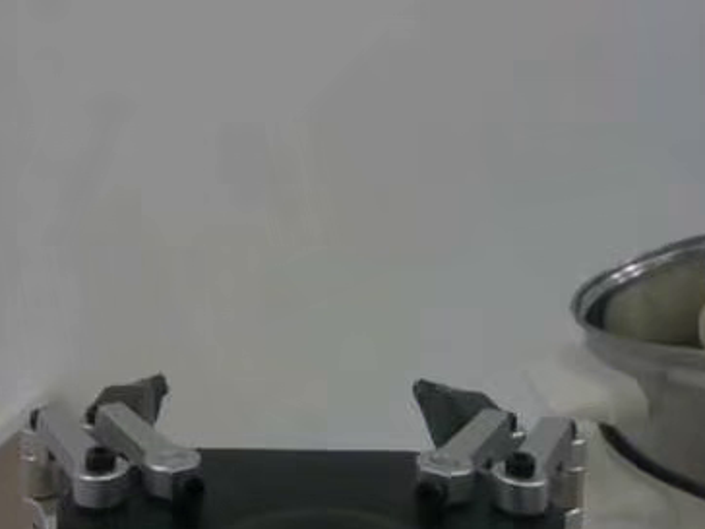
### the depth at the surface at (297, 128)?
roughly 65.9 cm

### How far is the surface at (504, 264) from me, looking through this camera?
roughly 68.6 cm

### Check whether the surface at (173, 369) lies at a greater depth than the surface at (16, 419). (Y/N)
Y

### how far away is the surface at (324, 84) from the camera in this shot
roughly 65.4 cm

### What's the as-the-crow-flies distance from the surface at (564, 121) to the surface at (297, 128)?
roughly 27.0 cm

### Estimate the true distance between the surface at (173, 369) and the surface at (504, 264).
roughly 37.0 cm

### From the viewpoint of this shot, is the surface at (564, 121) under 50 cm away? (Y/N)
N

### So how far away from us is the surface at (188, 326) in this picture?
roughly 68.0 cm

